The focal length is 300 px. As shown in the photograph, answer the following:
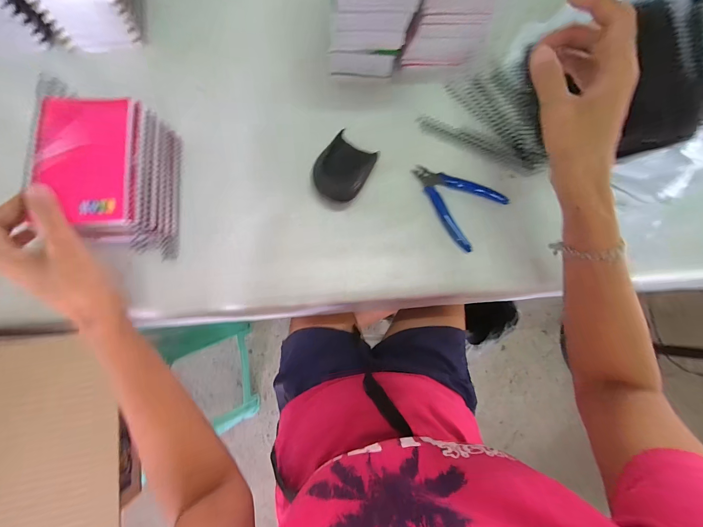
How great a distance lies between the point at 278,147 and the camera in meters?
0.36

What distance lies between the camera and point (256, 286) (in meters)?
0.35

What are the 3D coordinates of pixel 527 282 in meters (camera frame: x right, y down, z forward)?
(0.214, 0.024, 0.363)

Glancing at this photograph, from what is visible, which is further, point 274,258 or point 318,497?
point 274,258

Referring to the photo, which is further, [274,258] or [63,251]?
[274,258]

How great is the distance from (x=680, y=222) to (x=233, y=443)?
145.7 cm

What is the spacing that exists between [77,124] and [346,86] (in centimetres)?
29.5

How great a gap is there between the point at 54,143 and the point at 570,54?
19.29 inches

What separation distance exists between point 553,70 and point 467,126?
5.99 inches

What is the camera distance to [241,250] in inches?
13.68

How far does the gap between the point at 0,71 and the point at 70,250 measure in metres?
0.29

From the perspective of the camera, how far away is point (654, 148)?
385mm

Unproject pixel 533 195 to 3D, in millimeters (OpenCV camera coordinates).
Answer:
(226, -84, 370)

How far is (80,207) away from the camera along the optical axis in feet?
0.90

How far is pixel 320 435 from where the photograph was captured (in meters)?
0.40

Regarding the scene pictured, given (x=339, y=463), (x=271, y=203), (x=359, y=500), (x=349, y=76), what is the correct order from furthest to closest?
(x=349, y=76) → (x=271, y=203) → (x=339, y=463) → (x=359, y=500)

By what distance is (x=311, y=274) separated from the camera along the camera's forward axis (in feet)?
1.17

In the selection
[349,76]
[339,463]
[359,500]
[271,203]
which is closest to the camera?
[359,500]

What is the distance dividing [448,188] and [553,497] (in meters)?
0.31

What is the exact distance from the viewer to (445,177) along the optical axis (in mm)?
378

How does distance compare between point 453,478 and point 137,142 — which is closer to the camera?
point 453,478

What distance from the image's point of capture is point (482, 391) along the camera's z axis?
3.600 ft

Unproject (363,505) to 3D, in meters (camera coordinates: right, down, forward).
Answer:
(0.009, 0.190, 0.233)
